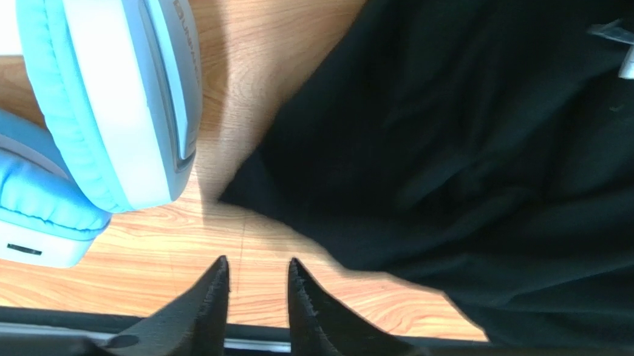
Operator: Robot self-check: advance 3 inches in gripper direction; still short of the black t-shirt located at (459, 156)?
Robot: yep
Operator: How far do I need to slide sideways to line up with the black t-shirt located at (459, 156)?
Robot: It's 116 millimeters right.
